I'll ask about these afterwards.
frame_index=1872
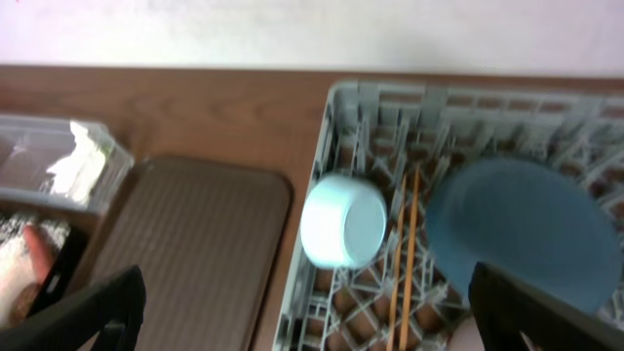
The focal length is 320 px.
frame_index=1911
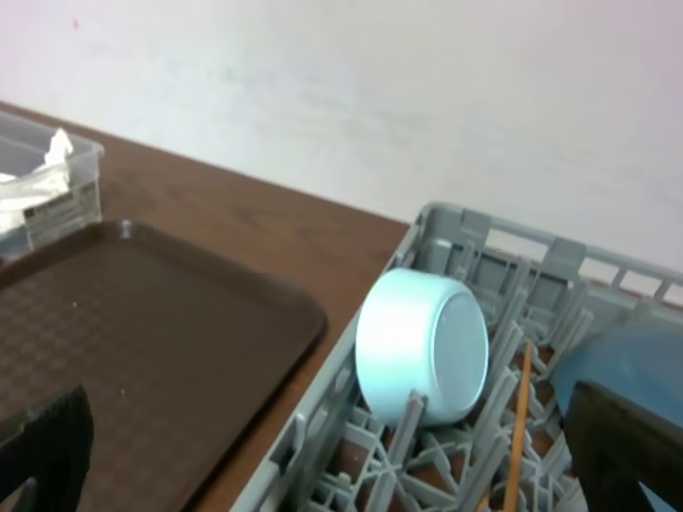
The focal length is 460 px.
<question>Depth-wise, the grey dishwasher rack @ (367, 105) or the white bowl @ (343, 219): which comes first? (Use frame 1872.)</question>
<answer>Of the grey dishwasher rack @ (367, 105) and the white bowl @ (343, 219), nearest the camera position is the white bowl.</answer>
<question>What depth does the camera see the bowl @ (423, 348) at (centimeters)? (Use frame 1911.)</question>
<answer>Measured from the camera, the bowl @ (423, 348) is 29.4 cm away.</answer>
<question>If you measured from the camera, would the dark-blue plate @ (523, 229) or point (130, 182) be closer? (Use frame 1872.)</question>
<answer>Out of the dark-blue plate @ (523, 229) and point (130, 182), closest to the camera is the dark-blue plate @ (523, 229).</answer>
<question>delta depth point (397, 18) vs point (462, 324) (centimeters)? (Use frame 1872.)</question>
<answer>Seen from the camera, point (397, 18) lies further off than point (462, 324) by about 14.5 cm.</answer>
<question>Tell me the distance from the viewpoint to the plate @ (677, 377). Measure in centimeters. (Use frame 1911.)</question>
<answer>The photo places the plate @ (677, 377) at a depth of 29.6 cm.</answer>
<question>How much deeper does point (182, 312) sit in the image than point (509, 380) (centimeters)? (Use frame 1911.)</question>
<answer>The depth gap between point (509, 380) and the farther point (182, 312) is 13.1 cm.</answer>
